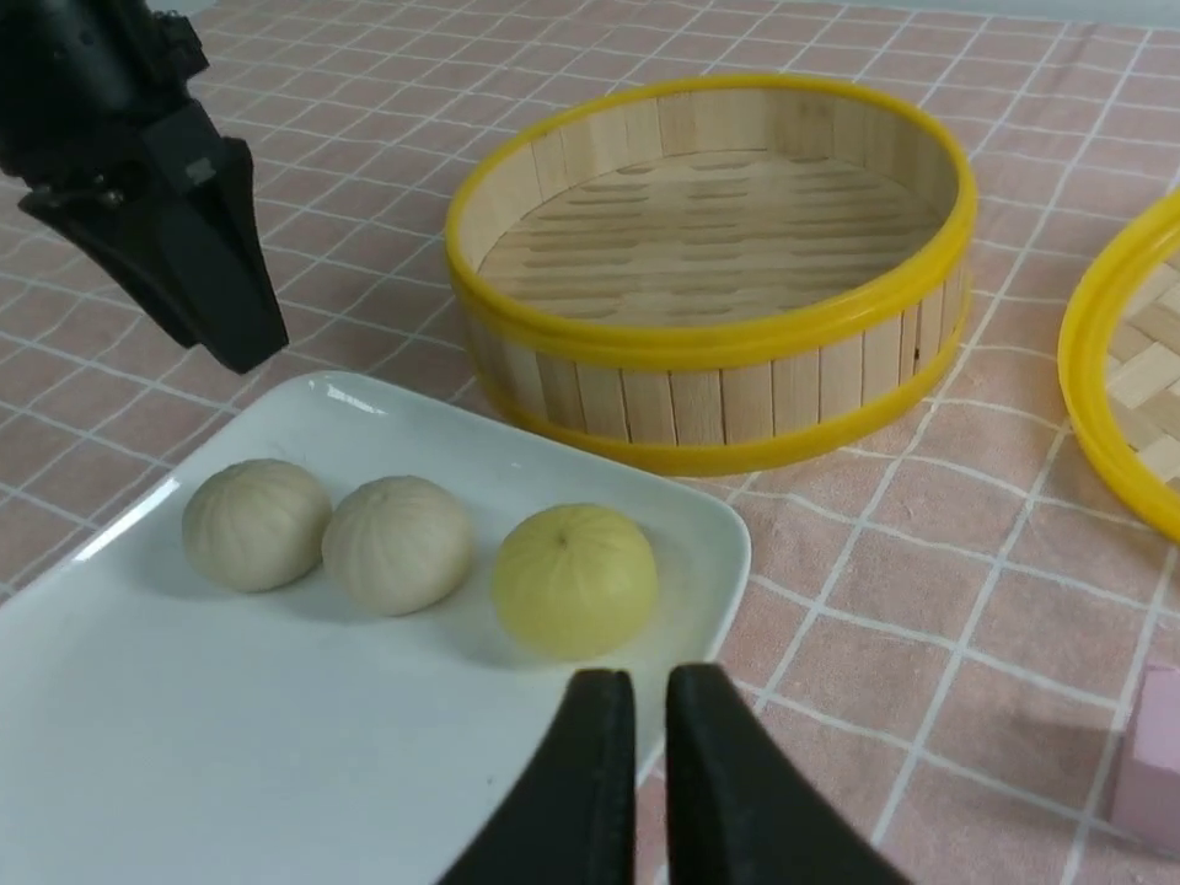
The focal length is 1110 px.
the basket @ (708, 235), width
202 mm.
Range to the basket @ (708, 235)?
529 mm.
